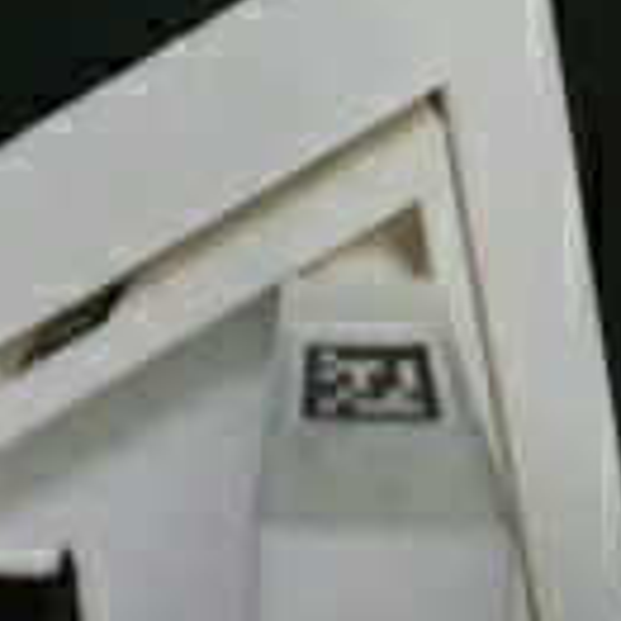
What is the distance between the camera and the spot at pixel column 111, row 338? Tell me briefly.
Approximately 15.1 cm.
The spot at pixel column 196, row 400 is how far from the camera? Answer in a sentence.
It's about 17.9 cm away.
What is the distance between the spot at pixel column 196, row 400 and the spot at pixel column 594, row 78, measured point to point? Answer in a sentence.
The distance is about 10.1 cm.
